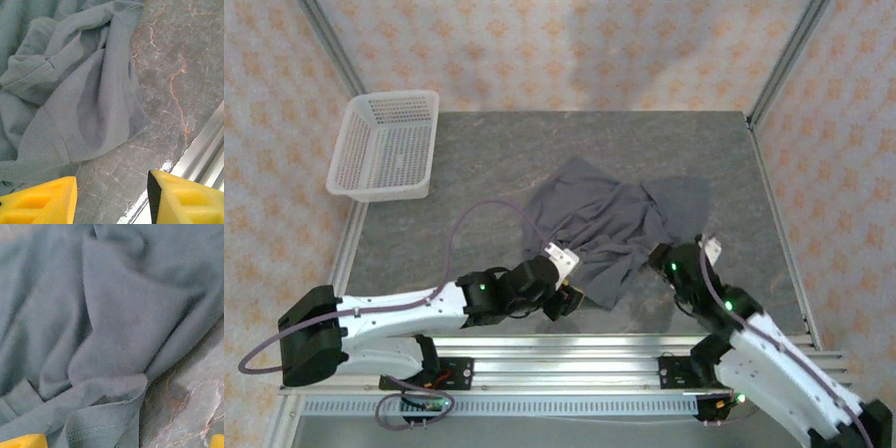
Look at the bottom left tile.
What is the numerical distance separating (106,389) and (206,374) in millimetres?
72

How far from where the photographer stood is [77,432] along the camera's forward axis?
0.178 metres

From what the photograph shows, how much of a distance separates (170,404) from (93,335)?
7.6cm

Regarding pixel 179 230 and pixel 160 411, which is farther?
pixel 179 230

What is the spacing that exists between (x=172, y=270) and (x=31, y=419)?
0.155 meters

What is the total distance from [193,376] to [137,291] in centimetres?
7.3

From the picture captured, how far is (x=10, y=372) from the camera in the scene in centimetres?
25.0

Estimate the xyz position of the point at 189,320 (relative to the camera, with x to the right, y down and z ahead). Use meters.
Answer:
(0.052, -0.011, 0.175)

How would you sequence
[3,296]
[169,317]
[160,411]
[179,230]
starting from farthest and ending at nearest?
[3,296] → [179,230] → [160,411] → [169,317]

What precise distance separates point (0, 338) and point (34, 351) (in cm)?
7.0

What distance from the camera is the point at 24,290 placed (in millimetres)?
316

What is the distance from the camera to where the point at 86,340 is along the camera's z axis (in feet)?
0.630

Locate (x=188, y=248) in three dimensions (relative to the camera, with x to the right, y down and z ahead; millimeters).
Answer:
(63, -72, 215)

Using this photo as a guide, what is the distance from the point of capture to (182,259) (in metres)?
0.212

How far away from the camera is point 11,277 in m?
0.339

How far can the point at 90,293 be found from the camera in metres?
0.200

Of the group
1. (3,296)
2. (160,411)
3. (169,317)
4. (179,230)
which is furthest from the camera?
(3,296)

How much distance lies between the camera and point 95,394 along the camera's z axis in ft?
0.590

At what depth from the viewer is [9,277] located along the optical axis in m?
0.344

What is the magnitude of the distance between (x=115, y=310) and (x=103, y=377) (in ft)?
0.155

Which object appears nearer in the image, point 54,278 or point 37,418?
point 37,418

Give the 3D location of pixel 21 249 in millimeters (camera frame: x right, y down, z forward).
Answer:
(-114, -110, 345)

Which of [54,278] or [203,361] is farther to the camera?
[54,278]
